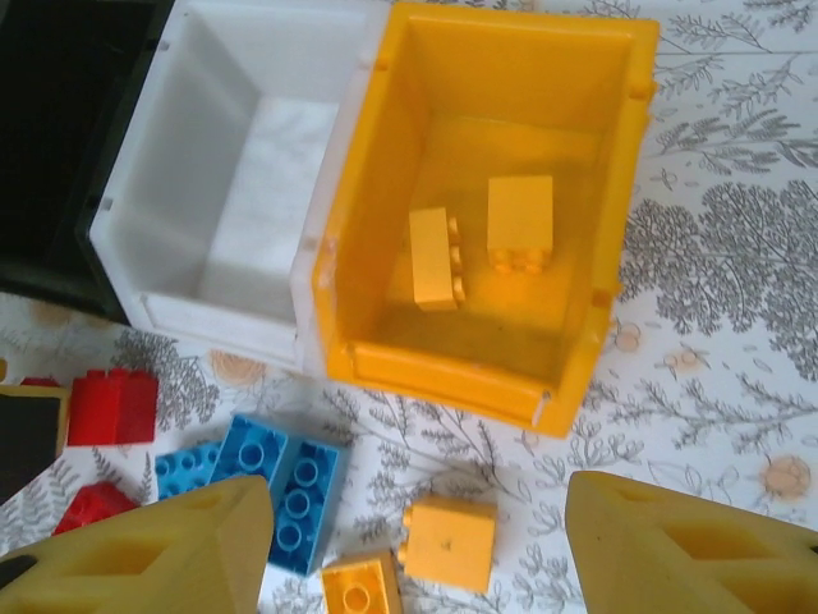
Question: Guess how far the orange bin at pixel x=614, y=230 is from the lens. In m, please.
Answer: 0.193 m.

Question: left or right of the gripper, the orange bin?
Answer: Right.

